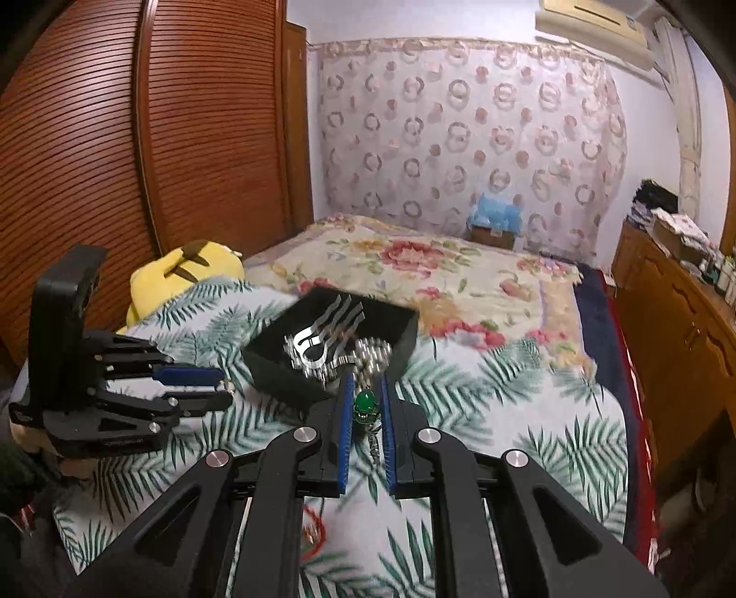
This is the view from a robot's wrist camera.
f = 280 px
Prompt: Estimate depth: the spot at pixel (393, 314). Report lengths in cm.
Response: 29.3 cm

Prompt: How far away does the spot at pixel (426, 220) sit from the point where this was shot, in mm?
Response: 2026 mm

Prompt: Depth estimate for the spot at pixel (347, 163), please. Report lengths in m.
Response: 2.038 m

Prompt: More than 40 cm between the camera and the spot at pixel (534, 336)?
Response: yep

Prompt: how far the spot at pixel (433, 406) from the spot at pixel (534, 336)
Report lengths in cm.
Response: 64.4 cm

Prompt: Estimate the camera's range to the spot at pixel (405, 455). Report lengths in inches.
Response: 2.9 in

